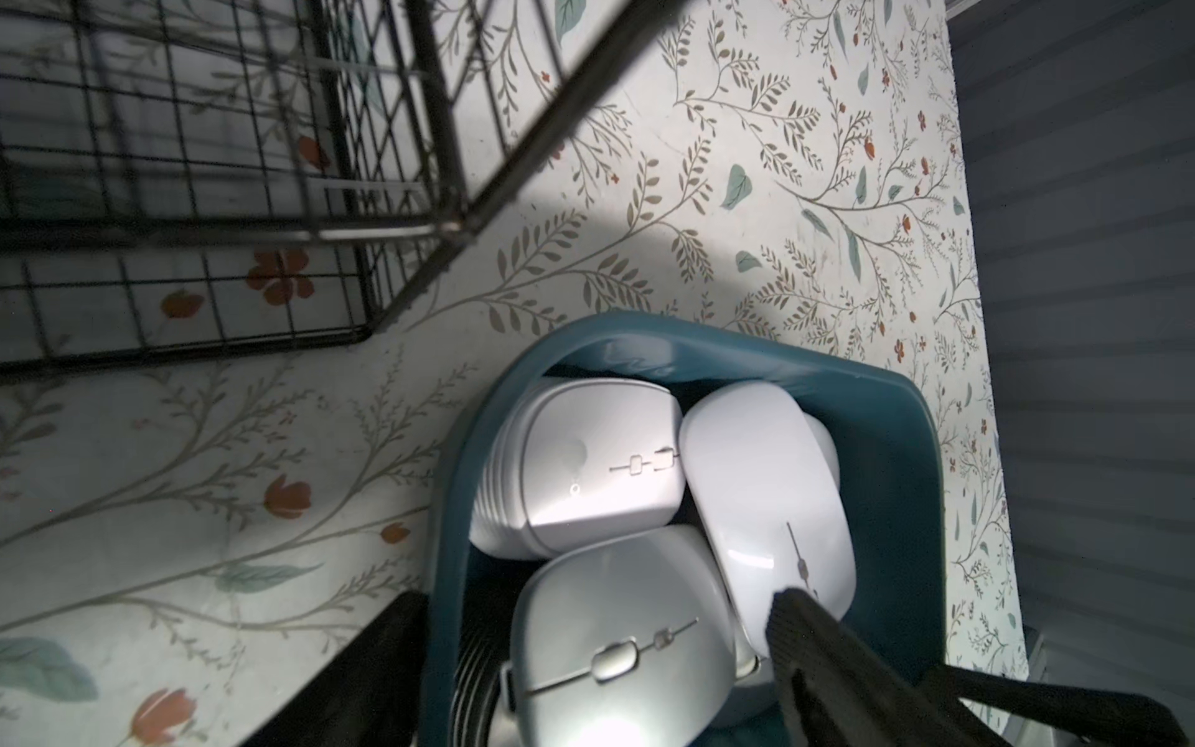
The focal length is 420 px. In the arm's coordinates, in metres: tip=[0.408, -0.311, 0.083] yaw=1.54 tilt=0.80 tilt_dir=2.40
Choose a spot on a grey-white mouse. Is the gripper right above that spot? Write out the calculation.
Grey-white mouse: pixel (624, 624)
Going straight down, the gripper lands at: (555, 583)
Gap right in the image ~ 0.016 m
Gap up in the image ~ -0.011 m
Image right, in the arm's axes = (cos(yaw), sin(yaw)) = (cos(1.54), sin(1.54)) = (0.031, 1.000)
Image up, in the arm's axes = (-sin(yaw), cos(yaw)) = (-1.000, 0.031)
Move = gap right * image right + gap up * image up = 0.016 * (0.031, 1.000) + (-0.011) * (-1.000, 0.031) = (0.011, 0.016) m
Target = tip + move = (0.408, -0.311) + (0.011, 0.016) = (0.419, -0.295) m
Distance to move = sqrt(0.011**2 + 0.016**2) = 0.019 m
Lined up (within 0.02 m)? 0.019 < 0.02, so yes
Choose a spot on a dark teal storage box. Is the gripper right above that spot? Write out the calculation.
Dark teal storage box: pixel (865, 400)
Going straight down, the gripper lands at: (555, 583)
Gap right in the image ~ 0.149 m
Gap up in the image ~ 0.047 m
Image right, in the arm's axes = (cos(yaw), sin(yaw)) = (cos(1.54), sin(1.54)) = (0.031, 1.000)
Image up, in the arm's axes = (-sin(yaw), cos(yaw)) = (-1.000, 0.031)
Move = gap right * image right + gap up * image up = 0.149 * (0.031, 1.000) + 0.047 * (-1.000, 0.031) = (-0.042, 0.150) m
Target = tip + move = (0.408, -0.311) + (-0.042, 0.150) = (0.366, -0.161) m
Distance to move = sqrt((-0.042)**2 + 0.150**2) = 0.156 m
Lined up (within 0.02 m)? 0.156 >= 0.02, so no
